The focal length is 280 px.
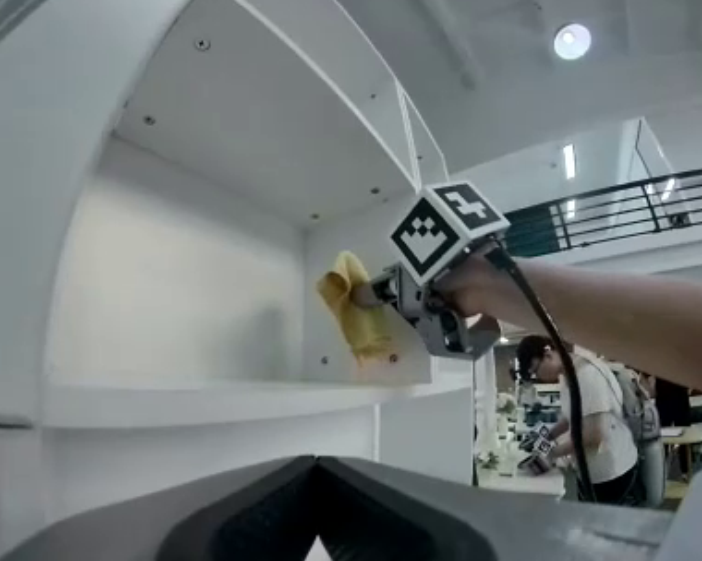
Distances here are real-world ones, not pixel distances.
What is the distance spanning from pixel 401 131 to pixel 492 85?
3912mm

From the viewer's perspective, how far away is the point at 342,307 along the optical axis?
38.1 cm

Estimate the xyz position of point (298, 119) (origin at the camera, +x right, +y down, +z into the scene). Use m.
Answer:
(-0.058, -0.197, 0.315)

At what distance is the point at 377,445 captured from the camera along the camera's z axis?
0.66 meters

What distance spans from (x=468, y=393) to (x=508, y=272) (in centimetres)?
46.0

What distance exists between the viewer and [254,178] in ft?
1.33

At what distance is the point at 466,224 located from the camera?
8.93 inches

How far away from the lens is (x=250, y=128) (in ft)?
1.04

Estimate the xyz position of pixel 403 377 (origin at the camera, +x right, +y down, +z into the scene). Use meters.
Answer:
(0.077, 0.136, 0.380)

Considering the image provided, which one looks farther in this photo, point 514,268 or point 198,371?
point 198,371

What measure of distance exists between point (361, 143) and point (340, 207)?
15.1cm

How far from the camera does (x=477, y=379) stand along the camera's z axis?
4.689ft

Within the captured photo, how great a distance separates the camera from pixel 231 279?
1.321ft

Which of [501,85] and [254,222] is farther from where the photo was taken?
[501,85]

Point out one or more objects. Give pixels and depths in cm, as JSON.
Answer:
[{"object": "shelf ledge", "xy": [200, 399], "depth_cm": 10.2}]

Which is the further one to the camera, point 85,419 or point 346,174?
point 346,174

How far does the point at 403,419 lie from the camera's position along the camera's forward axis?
64.8 centimetres

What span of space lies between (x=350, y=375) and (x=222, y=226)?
12.32 inches
